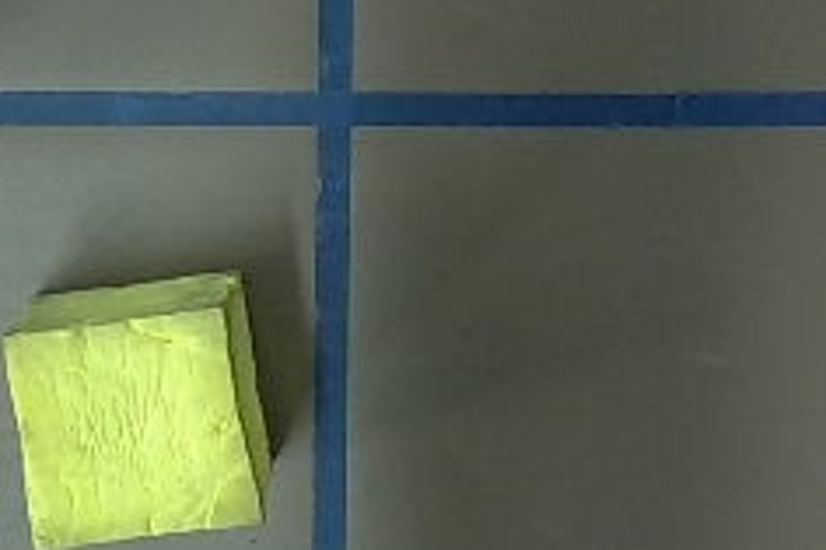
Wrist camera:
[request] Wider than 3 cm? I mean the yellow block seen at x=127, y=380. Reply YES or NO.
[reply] YES.
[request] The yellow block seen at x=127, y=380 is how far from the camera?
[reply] I'd estimate 0.420 m.
